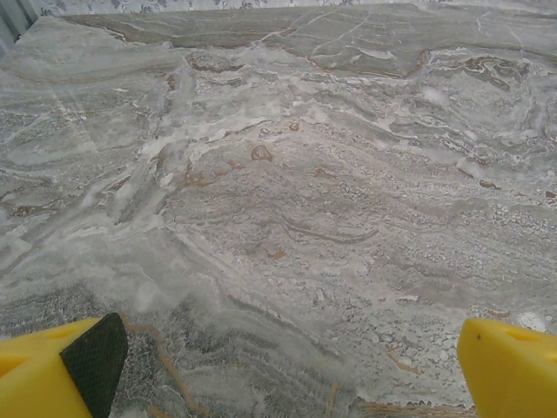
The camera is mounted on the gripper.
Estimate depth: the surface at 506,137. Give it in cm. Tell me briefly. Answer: The surface at 506,137 sits 22.7cm from the camera.
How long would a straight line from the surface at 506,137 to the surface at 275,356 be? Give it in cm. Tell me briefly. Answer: The 3D distance between the surface at 506,137 and the surface at 275,356 comes to 20.6cm.
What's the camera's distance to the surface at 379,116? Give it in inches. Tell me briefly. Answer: In this image, the depth of the surface at 379,116 is roughly 9.6in.
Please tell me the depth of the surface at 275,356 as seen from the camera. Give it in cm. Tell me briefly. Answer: Seen from the camera, the surface at 275,356 lies at a depth of 14.6cm.
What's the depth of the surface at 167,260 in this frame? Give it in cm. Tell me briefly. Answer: The camera sees the surface at 167,260 at a depth of 17.6cm.
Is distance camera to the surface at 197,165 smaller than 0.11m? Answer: no
